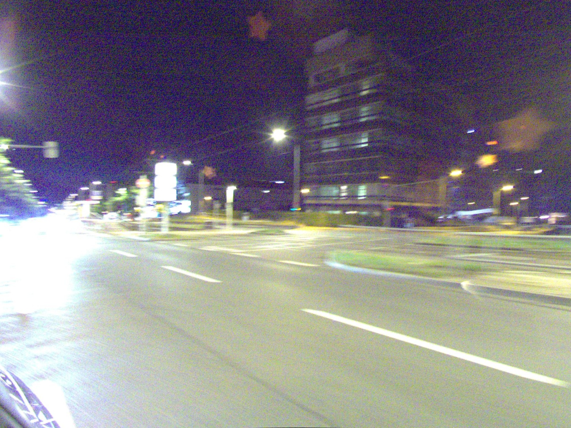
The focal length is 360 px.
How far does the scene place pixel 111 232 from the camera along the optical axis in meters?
34.1

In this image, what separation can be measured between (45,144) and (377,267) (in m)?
24.2

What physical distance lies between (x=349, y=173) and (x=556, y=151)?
26425 mm

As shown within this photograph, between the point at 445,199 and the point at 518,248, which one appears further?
the point at 445,199

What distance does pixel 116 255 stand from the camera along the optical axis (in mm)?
13032

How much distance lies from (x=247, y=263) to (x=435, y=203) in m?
58.1

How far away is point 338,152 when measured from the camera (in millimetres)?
56378

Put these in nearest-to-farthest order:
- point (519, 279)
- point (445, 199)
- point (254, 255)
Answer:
point (519, 279) < point (254, 255) < point (445, 199)

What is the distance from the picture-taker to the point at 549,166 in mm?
34842

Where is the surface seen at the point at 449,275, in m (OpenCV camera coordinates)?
(3.33, 1.21, 7.06)

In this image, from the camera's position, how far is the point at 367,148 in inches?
2056

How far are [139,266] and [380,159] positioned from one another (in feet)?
148

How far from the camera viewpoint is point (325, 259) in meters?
11.4

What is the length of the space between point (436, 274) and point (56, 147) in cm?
2538

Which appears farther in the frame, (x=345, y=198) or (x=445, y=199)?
(x=445, y=199)

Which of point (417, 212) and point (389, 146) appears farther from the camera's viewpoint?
point (417, 212)

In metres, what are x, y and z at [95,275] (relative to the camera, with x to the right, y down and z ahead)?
(-4.54, 1.43, 8.76)

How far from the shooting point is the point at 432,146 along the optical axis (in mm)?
60028

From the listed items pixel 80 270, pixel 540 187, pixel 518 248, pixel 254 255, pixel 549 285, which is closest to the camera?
pixel 549 285

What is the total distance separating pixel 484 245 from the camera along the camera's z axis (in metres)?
15.3

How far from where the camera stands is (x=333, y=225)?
50039 mm

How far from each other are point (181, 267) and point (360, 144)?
45731mm

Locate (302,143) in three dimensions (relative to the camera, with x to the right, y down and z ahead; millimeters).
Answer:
(2947, -12034, 62635)
